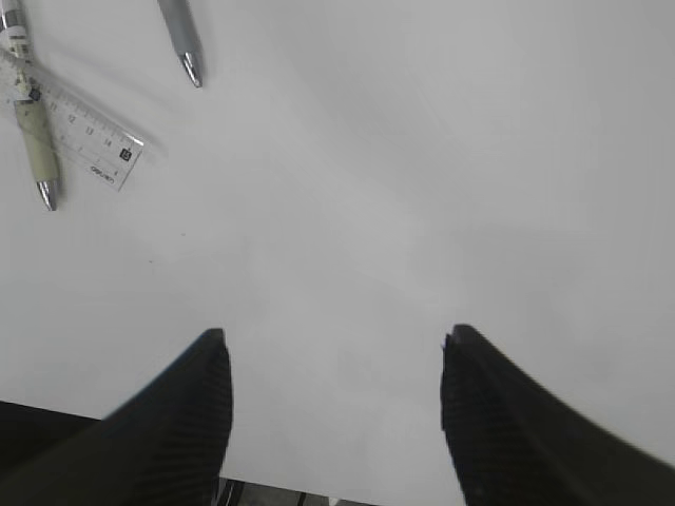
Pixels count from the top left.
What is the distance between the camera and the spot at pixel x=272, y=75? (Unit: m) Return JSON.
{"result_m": 0.260}

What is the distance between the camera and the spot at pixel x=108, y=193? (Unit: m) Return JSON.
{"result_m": 0.273}

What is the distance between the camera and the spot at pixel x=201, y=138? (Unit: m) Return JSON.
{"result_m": 0.267}

